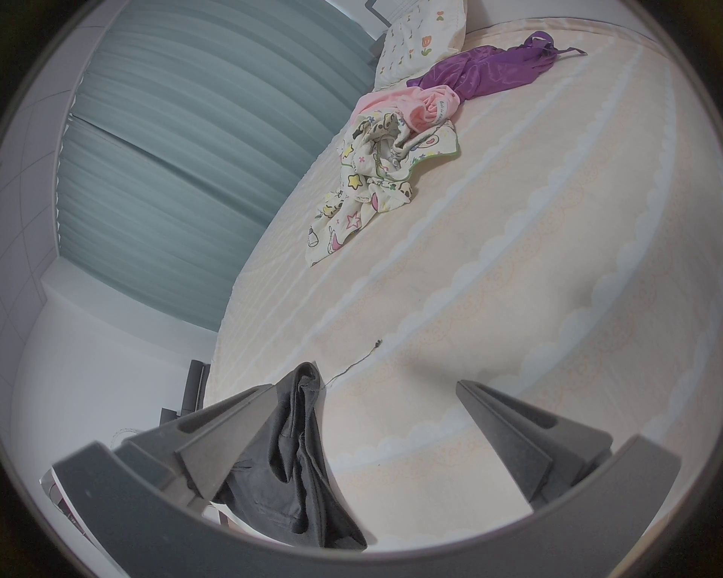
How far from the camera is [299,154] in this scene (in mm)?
1212

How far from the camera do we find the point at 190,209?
1219 mm

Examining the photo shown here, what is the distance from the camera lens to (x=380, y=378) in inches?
6.08

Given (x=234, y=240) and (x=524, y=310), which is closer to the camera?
(x=524, y=310)

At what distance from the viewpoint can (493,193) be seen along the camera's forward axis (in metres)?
0.139

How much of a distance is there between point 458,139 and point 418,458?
0.333m

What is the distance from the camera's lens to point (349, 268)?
250mm

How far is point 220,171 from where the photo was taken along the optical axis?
3.658 ft

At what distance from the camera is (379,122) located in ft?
0.680

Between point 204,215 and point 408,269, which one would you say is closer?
point 408,269

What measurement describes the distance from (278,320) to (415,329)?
0.300 m

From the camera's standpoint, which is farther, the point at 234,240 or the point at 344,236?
the point at 234,240

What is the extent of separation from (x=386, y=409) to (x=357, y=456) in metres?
0.052

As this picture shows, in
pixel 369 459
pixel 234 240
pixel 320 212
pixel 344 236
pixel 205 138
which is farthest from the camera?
pixel 234 240

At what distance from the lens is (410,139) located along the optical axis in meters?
0.218

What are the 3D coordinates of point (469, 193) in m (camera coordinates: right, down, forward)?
(0.102, -0.090, 0.158)

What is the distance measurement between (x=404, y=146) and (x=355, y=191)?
0.290 ft

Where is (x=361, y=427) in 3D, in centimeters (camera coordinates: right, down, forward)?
(0.0, 11.7, 14.5)

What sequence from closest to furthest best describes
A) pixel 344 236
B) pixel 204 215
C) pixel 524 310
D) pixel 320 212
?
1. pixel 524 310
2. pixel 344 236
3. pixel 320 212
4. pixel 204 215

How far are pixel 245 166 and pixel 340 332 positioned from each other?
1567mm

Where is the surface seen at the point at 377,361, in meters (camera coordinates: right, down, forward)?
(0.015, 0.062, 0.164)

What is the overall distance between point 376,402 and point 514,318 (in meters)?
0.120

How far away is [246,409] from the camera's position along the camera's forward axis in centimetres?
6.5
